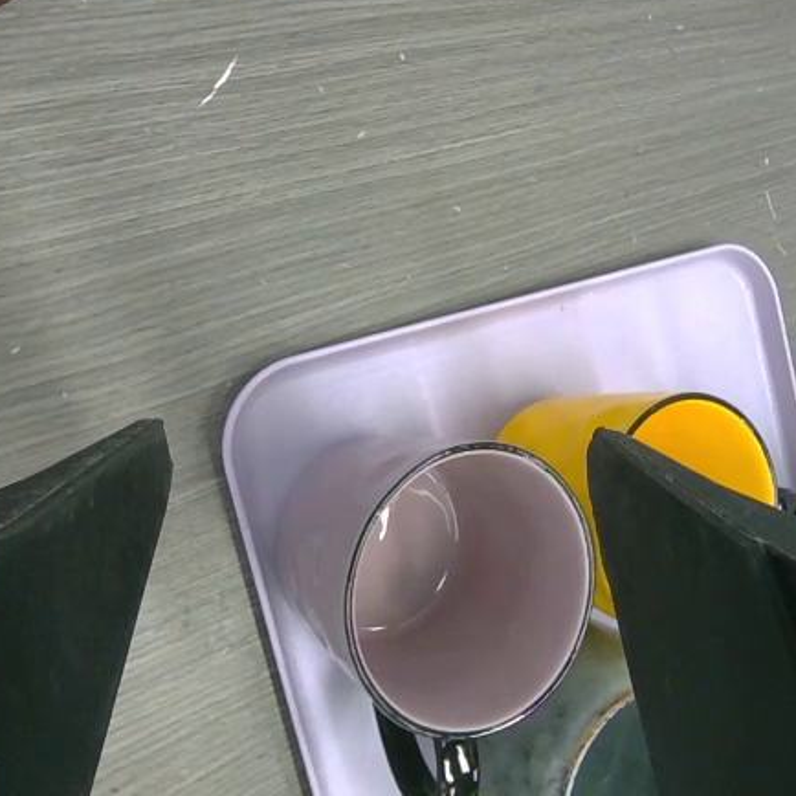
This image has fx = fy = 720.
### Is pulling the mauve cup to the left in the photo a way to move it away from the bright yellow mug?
Yes.

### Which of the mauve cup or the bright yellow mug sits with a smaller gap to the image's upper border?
The bright yellow mug.

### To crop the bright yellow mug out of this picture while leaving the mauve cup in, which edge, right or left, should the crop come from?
Right.

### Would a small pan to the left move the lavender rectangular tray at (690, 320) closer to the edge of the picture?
Yes.

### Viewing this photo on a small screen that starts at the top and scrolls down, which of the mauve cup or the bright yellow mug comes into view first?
The bright yellow mug.

